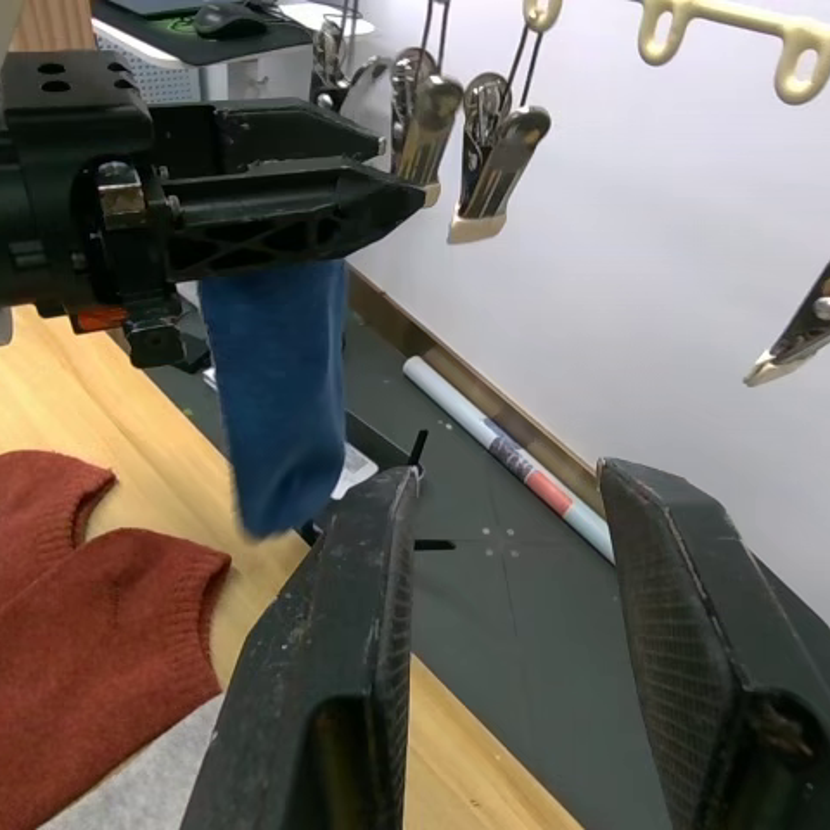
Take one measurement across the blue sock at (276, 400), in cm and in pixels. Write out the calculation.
Actual size ≈ 4.6 cm
Opposite edges: (221, 410), (340, 389)
Size in pixels = √((340 − 221)² + (410 − 389)²) = 121 px
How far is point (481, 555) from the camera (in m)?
1.093
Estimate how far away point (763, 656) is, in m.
0.061
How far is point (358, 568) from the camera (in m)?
0.071
